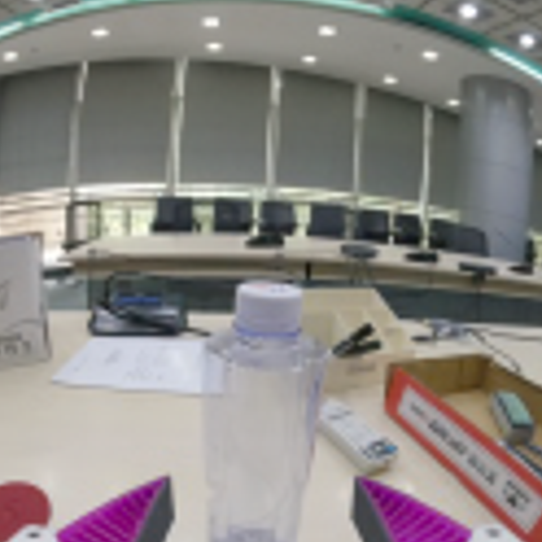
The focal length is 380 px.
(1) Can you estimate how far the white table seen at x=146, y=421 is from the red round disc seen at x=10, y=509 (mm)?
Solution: Approximately 219 mm.
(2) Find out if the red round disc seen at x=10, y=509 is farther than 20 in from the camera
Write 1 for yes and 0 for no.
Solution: 0
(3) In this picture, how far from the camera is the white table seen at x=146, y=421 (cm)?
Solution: Approximately 44.6 cm.
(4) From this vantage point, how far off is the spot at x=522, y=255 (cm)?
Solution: Approximately 419.6 cm.
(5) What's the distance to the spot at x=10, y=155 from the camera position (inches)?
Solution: Approximately 168.2 in.
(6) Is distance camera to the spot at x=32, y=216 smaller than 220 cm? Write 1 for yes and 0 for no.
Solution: 0
